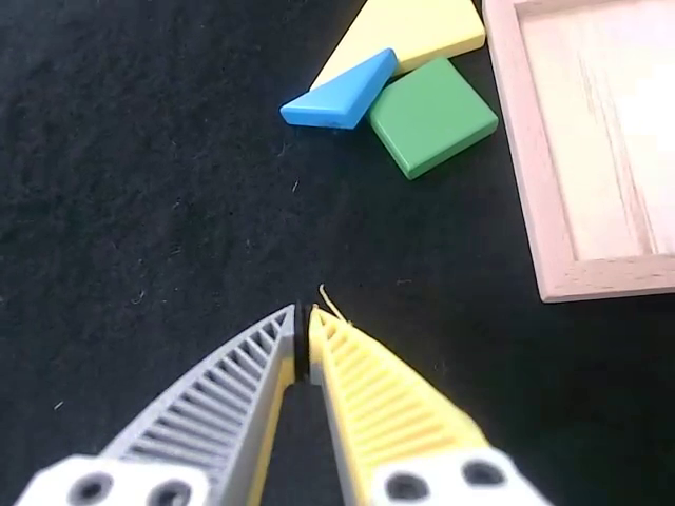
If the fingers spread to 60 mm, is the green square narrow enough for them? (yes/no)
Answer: Yes
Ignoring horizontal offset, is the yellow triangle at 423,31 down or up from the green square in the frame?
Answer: up
